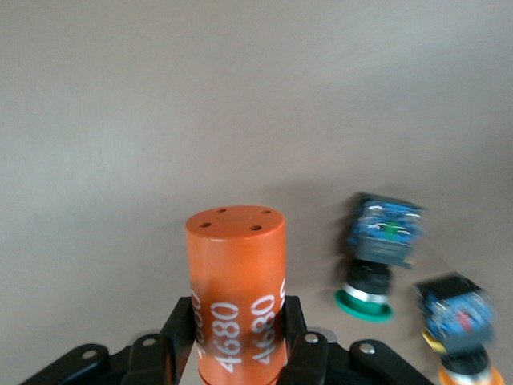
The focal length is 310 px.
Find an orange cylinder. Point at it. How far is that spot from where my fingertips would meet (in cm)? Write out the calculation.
Where the fingertips would meet: pixel (239, 313), depth ≈ 16.4 cm
Orange cylinder: pixel (236, 242), depth ≈ 12.9 cm
Forward = object depth − fingertip depth = 12.9 − 16.4 = -3.5 cm
Right of the fingertips ≈ 0.1 cm
Down from the fingertips ≈ -4.3 cm
Distance = √(forward² + right² + down²) = √((-3.5)² + 0.1² + (-4.3)²) = 5.5 cm
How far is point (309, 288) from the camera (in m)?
0.228
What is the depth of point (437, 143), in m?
0.204
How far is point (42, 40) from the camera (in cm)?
19.1
